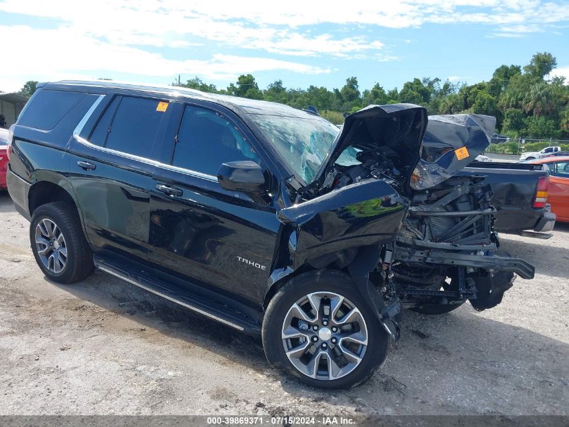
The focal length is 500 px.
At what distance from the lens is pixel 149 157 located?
434 cm

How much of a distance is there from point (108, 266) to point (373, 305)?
8.22 ft

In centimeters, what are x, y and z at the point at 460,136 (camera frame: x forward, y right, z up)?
(388, 135, 59)

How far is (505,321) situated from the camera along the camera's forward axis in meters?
5.01

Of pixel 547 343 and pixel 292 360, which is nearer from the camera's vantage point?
pixel 292 360

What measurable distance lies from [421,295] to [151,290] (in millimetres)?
2221

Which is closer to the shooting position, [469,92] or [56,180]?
[56,180]

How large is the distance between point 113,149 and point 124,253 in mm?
955

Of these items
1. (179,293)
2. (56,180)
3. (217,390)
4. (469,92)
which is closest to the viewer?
(217,390)

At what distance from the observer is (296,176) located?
3.78 meters

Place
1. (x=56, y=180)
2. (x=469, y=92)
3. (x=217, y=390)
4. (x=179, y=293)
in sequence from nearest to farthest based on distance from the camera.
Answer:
(x=217, y=390)
(x=179, y=293)
(x=56, y=180)
(x=469, y=92)

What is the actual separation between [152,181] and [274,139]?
1097 mm

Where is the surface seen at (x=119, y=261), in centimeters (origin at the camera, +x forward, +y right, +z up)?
(465, -152, -44)

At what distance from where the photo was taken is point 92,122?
16.0ft

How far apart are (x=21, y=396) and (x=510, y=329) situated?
4.17 m

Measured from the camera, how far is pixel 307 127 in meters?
4.63

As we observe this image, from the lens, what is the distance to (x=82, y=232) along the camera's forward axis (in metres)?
4.96

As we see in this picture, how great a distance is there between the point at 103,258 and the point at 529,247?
6.80 m

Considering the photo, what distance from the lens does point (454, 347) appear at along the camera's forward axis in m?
4.37

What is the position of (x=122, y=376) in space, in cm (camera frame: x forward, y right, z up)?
(356, -115, -115)

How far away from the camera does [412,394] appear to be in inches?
139

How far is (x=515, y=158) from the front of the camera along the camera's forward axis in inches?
1309

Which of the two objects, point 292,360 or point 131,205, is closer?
point 292,360
